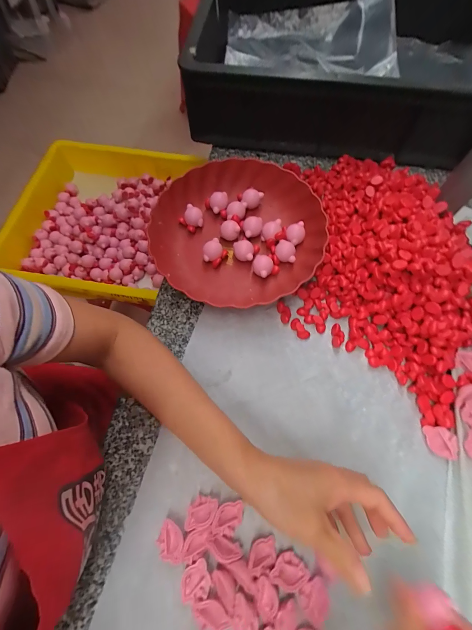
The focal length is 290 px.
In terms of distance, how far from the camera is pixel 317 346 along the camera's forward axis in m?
0.385

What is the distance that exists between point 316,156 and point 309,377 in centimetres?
39.7

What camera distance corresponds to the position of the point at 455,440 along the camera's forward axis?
1.049 feet

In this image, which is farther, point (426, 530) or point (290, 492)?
point (426, 530)

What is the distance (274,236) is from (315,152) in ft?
0.683

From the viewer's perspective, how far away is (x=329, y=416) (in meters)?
0.345

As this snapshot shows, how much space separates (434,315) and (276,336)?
192mm

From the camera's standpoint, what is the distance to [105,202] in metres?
0.765

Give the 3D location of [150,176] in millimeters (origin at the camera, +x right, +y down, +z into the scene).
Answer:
(-240, -391, 807)

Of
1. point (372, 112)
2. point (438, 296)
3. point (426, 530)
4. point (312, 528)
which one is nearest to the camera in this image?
point (312, 528)

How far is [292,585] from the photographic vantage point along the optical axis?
0.900 ft

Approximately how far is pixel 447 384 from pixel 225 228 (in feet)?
1.162

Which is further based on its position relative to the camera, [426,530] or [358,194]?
[358,194]

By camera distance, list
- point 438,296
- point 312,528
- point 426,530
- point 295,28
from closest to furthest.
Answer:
1. point 312,528
2. point 426,530
3. point 438,296
4. point 295,28

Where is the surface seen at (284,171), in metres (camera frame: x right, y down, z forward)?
(0.074, -0.218, 0.436)

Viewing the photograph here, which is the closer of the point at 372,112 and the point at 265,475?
the point at 265,475

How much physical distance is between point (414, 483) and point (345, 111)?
0.524 m

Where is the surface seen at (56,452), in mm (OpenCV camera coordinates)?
(-140, 108, 224)

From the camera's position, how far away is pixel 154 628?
0.902 ft

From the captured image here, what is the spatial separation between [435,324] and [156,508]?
0.381 m

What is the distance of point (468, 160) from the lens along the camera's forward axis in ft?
1.174

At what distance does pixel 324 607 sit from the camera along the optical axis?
27.1cm

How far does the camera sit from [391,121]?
0.434m
